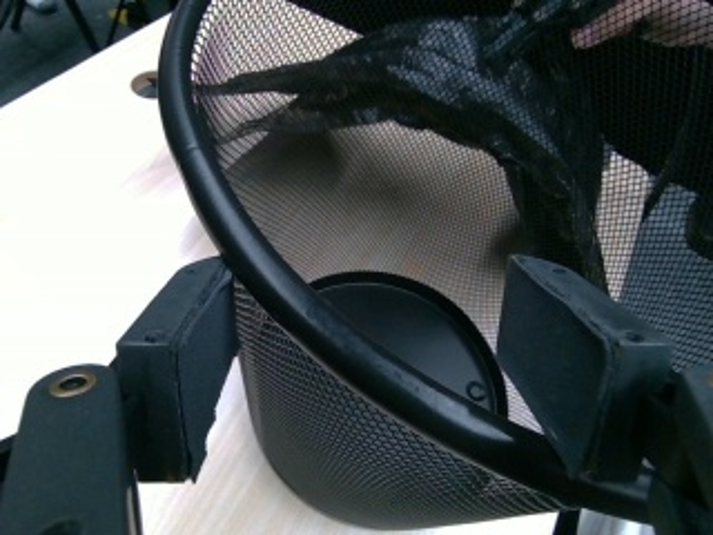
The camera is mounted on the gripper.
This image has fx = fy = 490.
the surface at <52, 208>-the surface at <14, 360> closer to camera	surface at <14, 360>
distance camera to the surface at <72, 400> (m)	0.061
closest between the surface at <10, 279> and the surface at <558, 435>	surface at <558, 435>
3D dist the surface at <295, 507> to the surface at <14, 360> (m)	0.225
